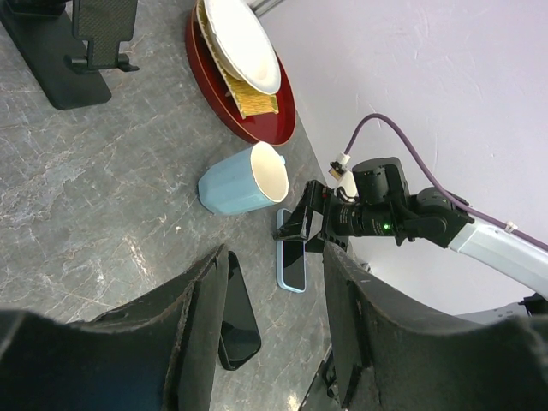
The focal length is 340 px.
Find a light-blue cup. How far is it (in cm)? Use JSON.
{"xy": [248, 181], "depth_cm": 41.2}
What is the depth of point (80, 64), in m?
0.313
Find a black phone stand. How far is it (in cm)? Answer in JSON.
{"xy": [44, 34], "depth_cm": 34.5}
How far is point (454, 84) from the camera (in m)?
0.712
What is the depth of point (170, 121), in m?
0.474
